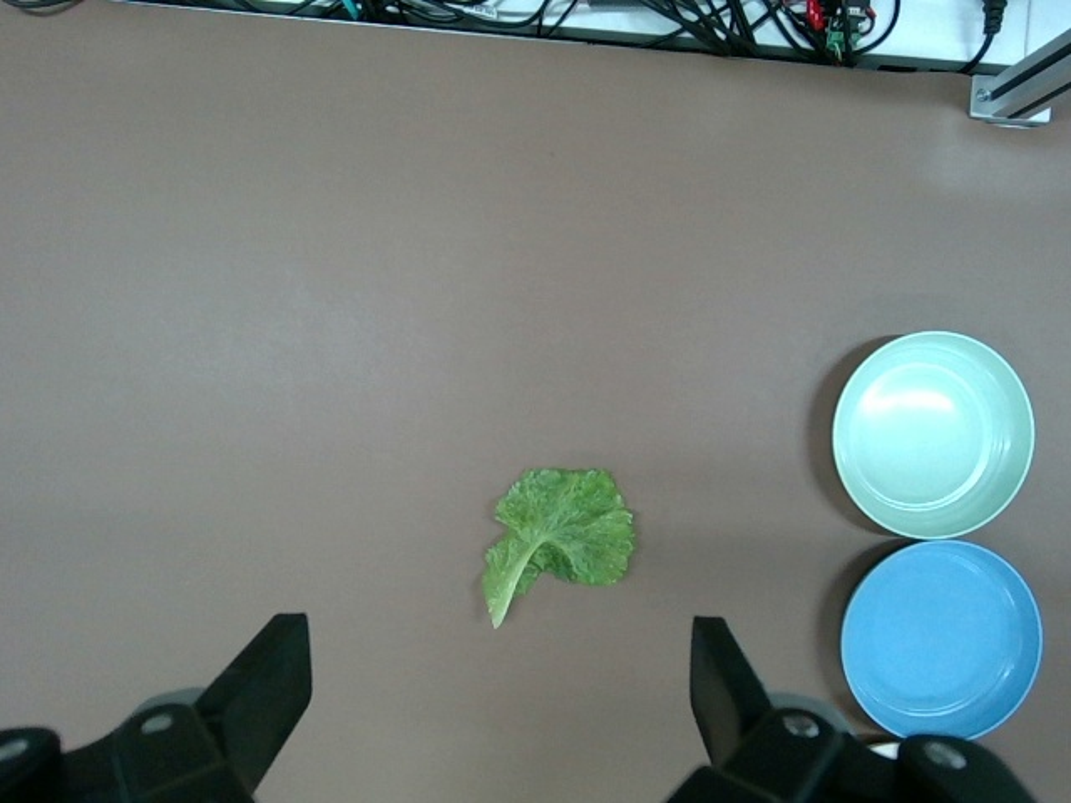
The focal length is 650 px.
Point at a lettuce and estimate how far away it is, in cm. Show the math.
Pixel: (566, 519)
Opposite edges: (486, 558), (624, 507)
Size in the image = √((624 - 486)² + (558 - 507)²) = 147 px
Real size ≈ 14.0 cm
Distance from the camera = focal length × real size / size in the image = 650 × 14.0 / 147 = 61.9 cm
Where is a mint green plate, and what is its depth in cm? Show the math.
Pixel: (931, 419)
Opposite edges: (933, 332), (933, 537)
Size in the image = 537 - 332 = 205 px
Real size ≈ 19.7 cm
Distance from the camera = focal length × real size / size in the image = 650 × 19.7 / 205 = 62.5 cm
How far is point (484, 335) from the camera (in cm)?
61.8
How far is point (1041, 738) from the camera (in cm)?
64.2
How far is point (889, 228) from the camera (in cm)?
63.6
